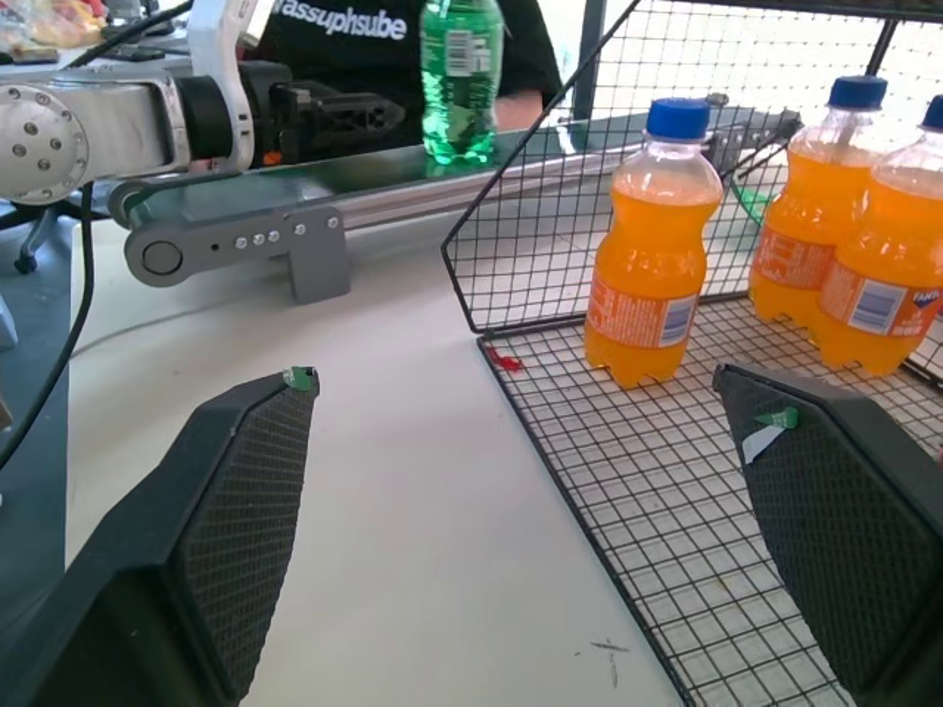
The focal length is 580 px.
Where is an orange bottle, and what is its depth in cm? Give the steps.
Position in the image: (833, 155)
Opposite edges: (778, 315), (859, 77)
Span in the image = √((859 − 778)² + (315 − 77)²) = 251 px
True span ≈ 15.1 cm
Depth = focal length × true span ÷ span in the image = 580 × 15.1 ÷ 251 = 34.9 cm
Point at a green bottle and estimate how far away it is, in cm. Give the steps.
Position in the image: (463, 30)
Opposite edges: (423, 82), (498, 82)
Span in the image = 498 − 423 = 75 px
True span ≈ 6.0 cm
Depth = focal length × true span ÷ span in the image = 580 × 6.0 ÷ 75 = 46.4 cm
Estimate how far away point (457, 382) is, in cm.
36.3
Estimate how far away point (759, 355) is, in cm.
38.3
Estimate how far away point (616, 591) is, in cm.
24.5
